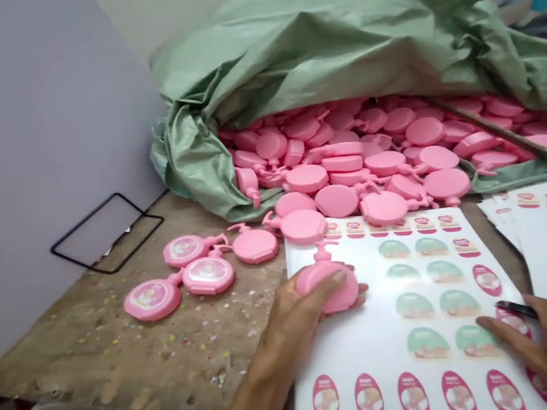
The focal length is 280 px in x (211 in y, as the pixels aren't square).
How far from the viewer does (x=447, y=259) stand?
1.098 ft

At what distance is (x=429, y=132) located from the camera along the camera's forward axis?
19.51 inches

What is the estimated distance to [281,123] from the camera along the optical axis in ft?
1.869

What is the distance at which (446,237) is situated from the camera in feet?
1.187

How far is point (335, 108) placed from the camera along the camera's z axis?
0.583 metres

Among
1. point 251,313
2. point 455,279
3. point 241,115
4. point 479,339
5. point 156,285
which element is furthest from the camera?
point 241,115

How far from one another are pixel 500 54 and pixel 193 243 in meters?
0.607

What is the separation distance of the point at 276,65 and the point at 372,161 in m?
0.247

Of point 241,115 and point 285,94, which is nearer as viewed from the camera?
point 285,94

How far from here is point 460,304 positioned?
0.292 meters

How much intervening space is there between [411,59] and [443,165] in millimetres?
214

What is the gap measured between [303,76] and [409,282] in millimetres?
402

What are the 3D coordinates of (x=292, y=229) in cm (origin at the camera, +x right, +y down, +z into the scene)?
(2.8, 4.6, 39.4)

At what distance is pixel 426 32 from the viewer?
0.379 metres

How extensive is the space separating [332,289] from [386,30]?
1.457ft

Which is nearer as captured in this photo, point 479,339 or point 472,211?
point 479,339

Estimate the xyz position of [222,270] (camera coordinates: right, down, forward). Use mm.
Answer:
(-68, 120, 393)

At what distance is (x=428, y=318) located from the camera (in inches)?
11.42

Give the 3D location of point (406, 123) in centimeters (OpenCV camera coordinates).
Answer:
(25.8, -20.9, 52.6)

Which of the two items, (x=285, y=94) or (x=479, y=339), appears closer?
(x=479, y=339)

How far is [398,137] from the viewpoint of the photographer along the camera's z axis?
551 mm

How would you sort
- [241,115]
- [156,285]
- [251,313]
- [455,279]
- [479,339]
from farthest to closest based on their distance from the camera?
[241,115] > [156,285] > [251,313] > [455,279] > [479,339]

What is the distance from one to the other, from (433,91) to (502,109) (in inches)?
5.96
